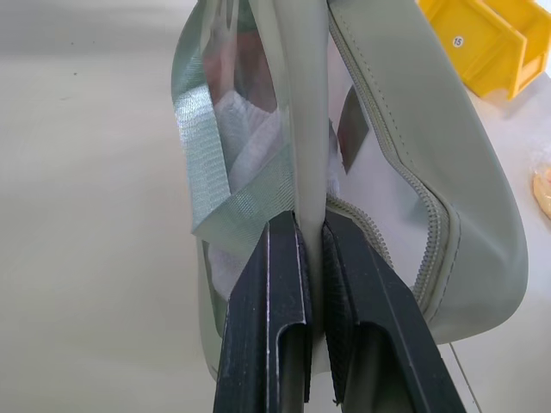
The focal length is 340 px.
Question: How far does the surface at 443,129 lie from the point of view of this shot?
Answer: 10.5 centimetres

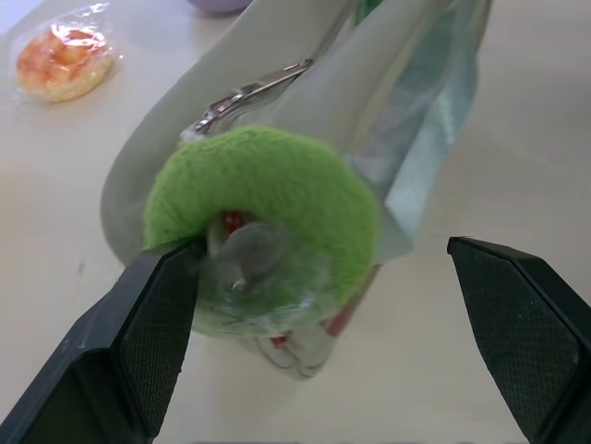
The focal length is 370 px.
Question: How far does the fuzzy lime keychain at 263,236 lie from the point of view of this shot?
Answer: 9.3 centimetres

